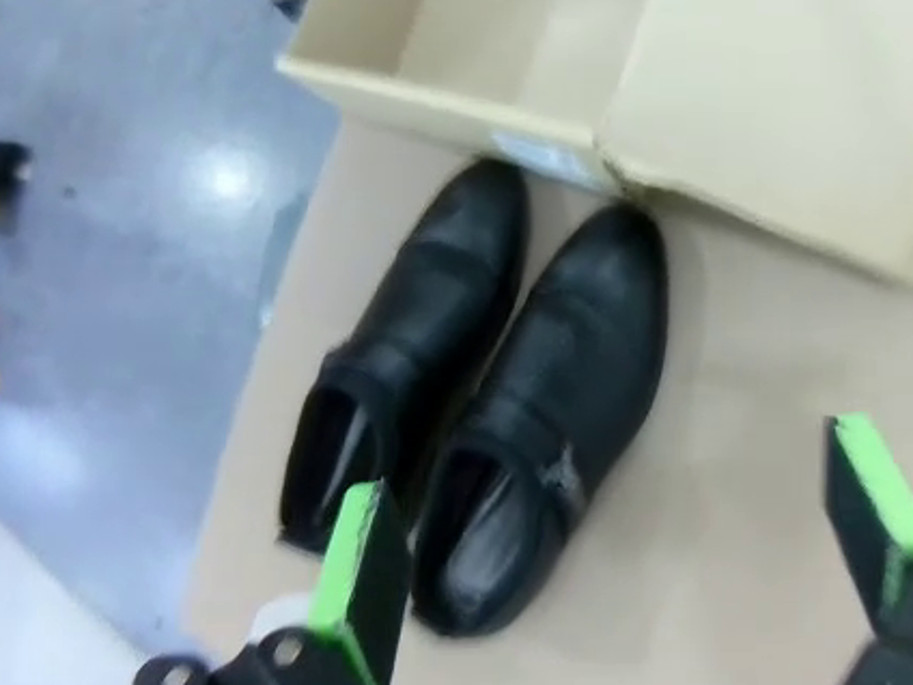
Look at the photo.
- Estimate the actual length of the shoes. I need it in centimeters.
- around 25.9 cm
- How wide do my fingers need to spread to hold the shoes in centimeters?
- around 8.7 cm
